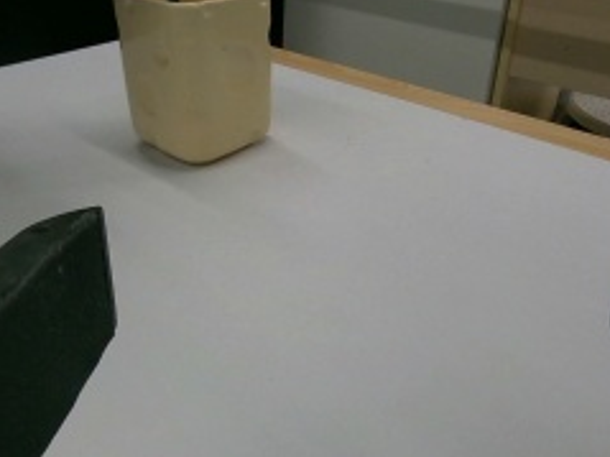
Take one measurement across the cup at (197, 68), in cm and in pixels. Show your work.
Actual size ≈ 9.7 cm
Edge pixels: (123, 68), (269, 68)
Size in pixels = 269 − 123 = 146 px
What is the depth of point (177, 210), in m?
0.333
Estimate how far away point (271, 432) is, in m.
0.203
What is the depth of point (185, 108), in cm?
35.2
